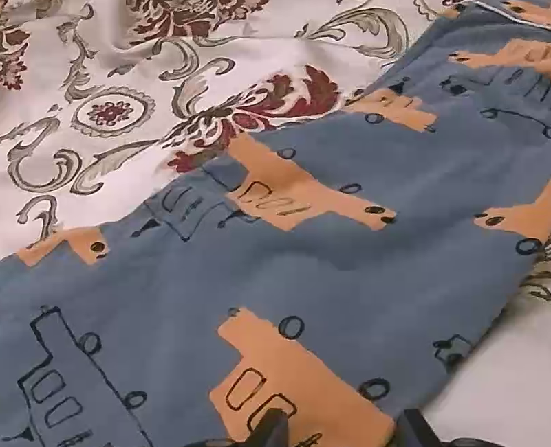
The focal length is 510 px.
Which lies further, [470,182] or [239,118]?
[239,118]

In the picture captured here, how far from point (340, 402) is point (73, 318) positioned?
12.9cm

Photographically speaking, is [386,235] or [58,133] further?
[58,133]

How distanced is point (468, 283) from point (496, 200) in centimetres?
5.0

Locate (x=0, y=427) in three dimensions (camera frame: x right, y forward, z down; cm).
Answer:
(-12.2, 18.4, 8.2)

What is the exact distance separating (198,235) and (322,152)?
0.08m

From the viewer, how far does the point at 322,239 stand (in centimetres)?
21.8

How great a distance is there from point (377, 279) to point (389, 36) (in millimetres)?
242

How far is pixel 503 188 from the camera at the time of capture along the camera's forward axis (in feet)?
0.72

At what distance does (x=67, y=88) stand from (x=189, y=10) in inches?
5.70

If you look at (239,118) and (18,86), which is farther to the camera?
(18,86)

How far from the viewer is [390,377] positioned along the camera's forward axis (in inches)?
6.61

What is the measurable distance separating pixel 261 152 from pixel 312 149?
26mm

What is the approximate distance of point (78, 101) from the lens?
44.6cm

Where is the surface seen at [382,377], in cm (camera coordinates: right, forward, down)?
(3.7, 16.8, 5.3)

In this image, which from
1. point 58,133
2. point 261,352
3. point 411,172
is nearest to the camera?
point 261,352

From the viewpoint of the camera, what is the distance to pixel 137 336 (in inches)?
8.32

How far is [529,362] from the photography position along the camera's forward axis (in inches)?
6.25

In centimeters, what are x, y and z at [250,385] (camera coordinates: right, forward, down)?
(-1.0, 17.7, 5.8)

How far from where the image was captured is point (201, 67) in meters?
0.41

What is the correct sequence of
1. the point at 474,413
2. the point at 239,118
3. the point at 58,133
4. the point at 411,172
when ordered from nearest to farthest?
the point at 474,413, the point at 411,172, the point at 239,118, the point at 58,133

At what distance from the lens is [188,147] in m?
0.30

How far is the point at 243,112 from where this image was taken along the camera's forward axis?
310 millimetres
